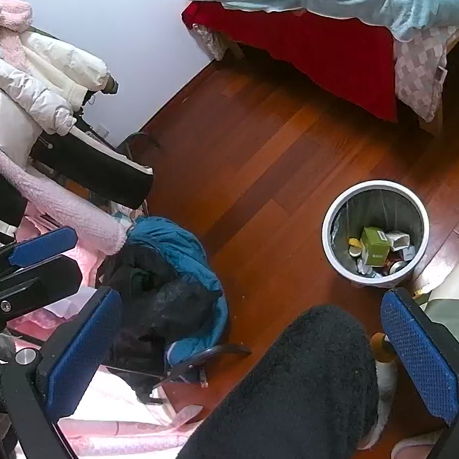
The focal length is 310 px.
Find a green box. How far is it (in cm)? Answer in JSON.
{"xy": [375, 241], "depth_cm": 73.5}
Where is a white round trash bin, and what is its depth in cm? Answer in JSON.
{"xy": [383, 205], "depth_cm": 72.4}
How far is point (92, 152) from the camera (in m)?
0.901
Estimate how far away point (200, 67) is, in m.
1.860
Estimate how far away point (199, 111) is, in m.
1.697
